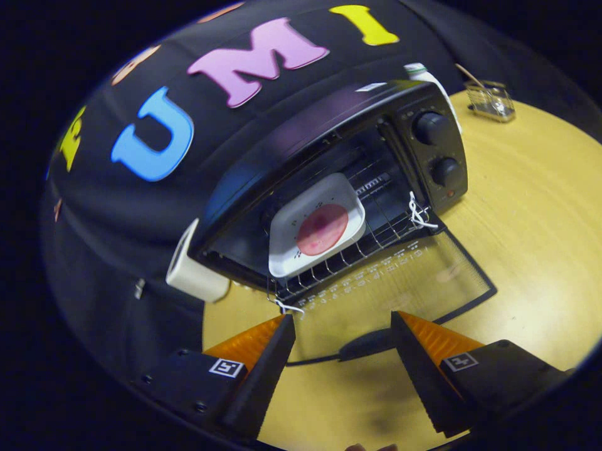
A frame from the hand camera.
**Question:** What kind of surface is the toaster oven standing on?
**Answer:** A yellowish, wood-look tabletop

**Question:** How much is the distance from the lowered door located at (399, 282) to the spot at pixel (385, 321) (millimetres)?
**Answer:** ~60 millimetres

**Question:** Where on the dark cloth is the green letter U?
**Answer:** The letter U is blue, not green, and it is to the left of the pink M.

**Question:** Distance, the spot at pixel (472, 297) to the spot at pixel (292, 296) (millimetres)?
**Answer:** ~229 millimetres

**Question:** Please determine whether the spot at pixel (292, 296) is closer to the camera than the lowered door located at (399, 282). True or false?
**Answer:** false

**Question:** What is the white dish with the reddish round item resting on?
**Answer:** It is resting on the wire rack in the toaster oven.

